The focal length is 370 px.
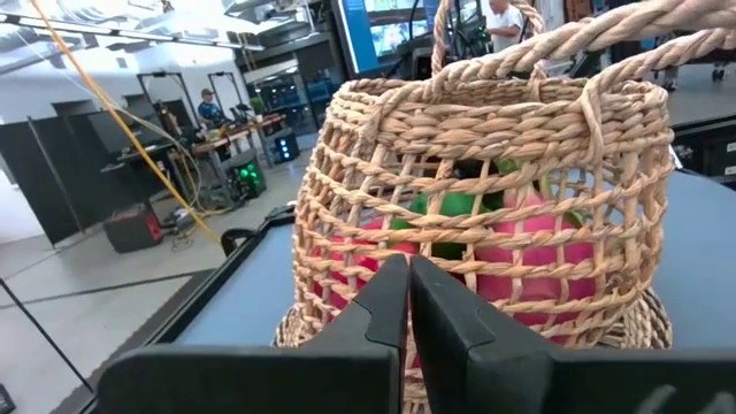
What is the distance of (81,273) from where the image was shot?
3742 mm

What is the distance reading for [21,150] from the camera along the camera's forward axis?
13.706 ft

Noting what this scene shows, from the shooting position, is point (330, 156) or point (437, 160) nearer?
point (437, 160)

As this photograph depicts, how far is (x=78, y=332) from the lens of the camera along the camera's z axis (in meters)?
2.535

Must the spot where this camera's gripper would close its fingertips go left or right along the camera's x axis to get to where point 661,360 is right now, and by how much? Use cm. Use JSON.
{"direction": "right", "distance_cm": 1.7}

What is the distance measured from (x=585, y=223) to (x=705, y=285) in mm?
194

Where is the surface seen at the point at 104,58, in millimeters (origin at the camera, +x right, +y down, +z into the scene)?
(-3513, -2008, 4843)

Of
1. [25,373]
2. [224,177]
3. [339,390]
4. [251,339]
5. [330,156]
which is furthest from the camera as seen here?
[224,177]

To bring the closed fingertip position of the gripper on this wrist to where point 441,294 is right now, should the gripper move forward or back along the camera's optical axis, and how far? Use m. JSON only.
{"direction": "back", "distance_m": 0.032}

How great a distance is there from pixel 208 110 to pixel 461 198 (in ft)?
18.221

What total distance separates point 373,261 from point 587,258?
0.133 m

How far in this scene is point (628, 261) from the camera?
222 mm

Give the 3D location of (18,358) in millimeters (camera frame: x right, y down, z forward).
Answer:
(-2287, 960, 2399)

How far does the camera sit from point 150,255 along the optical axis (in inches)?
146.99

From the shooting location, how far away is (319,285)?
27.0 centimetres

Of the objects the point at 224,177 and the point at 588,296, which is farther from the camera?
the point at 224,177

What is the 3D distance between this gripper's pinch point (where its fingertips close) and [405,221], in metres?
0.136

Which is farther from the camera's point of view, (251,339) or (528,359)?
(251,339)

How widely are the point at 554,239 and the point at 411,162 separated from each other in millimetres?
98

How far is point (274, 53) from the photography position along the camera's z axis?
5688mm

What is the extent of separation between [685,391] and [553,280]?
204mm

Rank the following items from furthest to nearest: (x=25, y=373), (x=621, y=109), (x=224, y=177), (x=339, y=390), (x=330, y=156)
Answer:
(x=224, y=177) > (x=25, y=373) > (x=330, y=156) > (x=621, y=109) > (x=339, y=390)

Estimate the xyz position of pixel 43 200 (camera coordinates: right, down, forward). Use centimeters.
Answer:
(-387.2, -11.7, 434.5)

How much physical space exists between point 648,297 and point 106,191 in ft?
17.376

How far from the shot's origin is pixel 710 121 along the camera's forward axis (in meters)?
0.731

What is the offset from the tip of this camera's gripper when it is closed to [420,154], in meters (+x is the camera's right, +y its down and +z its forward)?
(0.021, -0.054, 0.126)

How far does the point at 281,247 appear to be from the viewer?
0.696 metres
